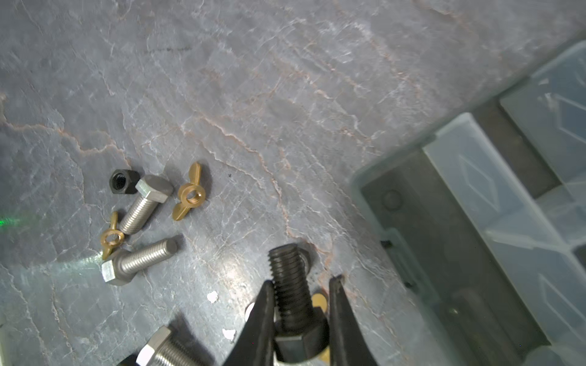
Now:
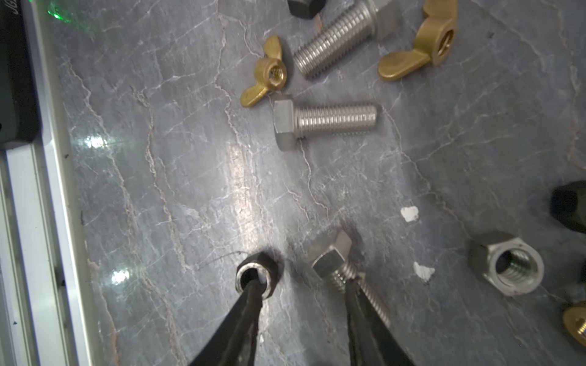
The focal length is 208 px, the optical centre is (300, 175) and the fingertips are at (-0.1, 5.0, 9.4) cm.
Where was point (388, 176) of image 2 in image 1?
[195, 276]
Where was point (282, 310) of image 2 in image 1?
out of view
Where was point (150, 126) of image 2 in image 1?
[52, 288]
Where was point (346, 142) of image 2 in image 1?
[168, 262]
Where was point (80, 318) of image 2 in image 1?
out of view
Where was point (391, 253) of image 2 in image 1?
[208, 328]
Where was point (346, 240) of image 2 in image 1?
[163, 333]
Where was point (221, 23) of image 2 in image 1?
[87, 209]
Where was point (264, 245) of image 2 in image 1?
[132, 348]
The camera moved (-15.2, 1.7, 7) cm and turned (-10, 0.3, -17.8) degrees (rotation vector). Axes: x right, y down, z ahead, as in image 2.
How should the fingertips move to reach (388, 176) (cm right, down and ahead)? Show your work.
In image 1: (195, 276)
Lens distortion: small
Corrected for the turn = (195, 276) rotated by (10, -0.3, 17.8) degrees = (180, 201)
Disparity in x = 180 - 388 = -208 px
Pixels from centre = 180 - 300 = -120 px
Depth = (focal length * move right - pixels from centre * move ahead) / disparity = (208 * (-15.2) - (-120) * 7) / (-208) = (-3161.6 - (-840)) / (-208) = -2321.6 / (-208) = 11.2 cm
Right of the camera = (x - centre x) * depth / focal length = (388 - 300) * 11.2 / 208 = 4.7 cm
Down from the camera = (y - centre y) * depth / focal length = (176 - 175) * 11.2 / 208 = 0.1 cm
Offset = (right, down, depth) - fingertips = (4.7, 0.1, 11.2) - (-0.1, 5.0, 9.4) = (4.8, -4.9, 1.8) cm
Would closing now pinch that exact spot? no
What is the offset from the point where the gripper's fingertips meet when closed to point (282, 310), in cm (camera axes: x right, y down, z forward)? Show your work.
In image 1: out of view, so can't triangulate
Depth ≈ 12.0 cm
Right of the camera ≈ -1.0 cm
Down from the camera ≈ 7.3 cm
Offset = (right, down, depth) - fingertips = (-1.0, 7.3, 12.0) - (-0.1, 5.0, 9.4) = (-0.9, 2.3, 2.6) cm
Would closing now pinch that exact spot? no
